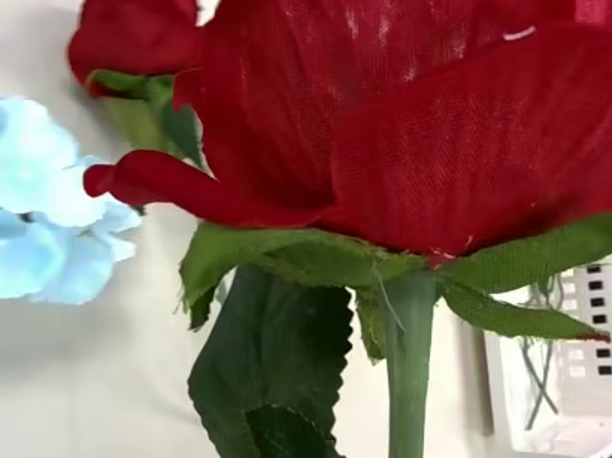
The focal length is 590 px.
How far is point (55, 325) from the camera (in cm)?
34.4
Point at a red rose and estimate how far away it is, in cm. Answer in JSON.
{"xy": [135, 21], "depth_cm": 33.9}
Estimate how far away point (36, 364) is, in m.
0.333
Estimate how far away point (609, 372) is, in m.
0.844
